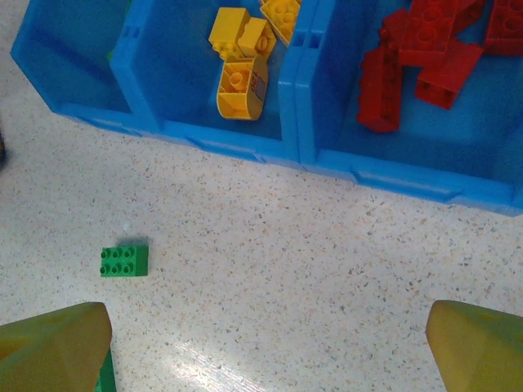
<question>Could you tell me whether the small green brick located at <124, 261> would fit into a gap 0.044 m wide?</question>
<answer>yep</answer>
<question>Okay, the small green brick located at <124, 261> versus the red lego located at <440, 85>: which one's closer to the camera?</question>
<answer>red lego</answer>
